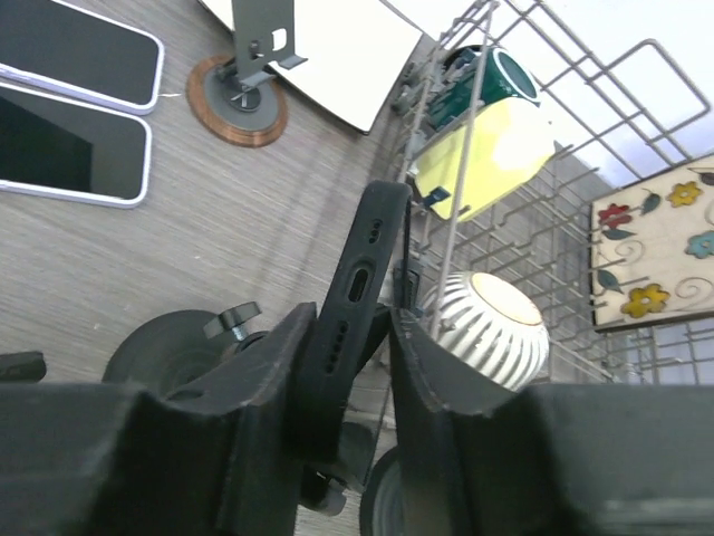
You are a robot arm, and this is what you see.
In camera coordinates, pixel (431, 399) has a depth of 2.9 in.
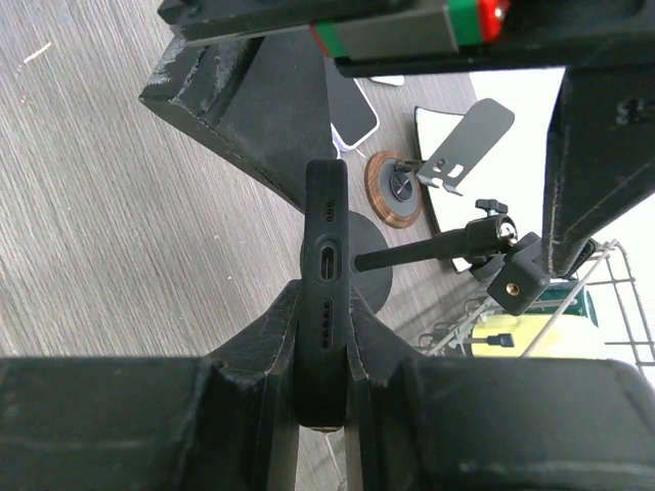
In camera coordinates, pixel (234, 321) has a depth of 12.5 in.
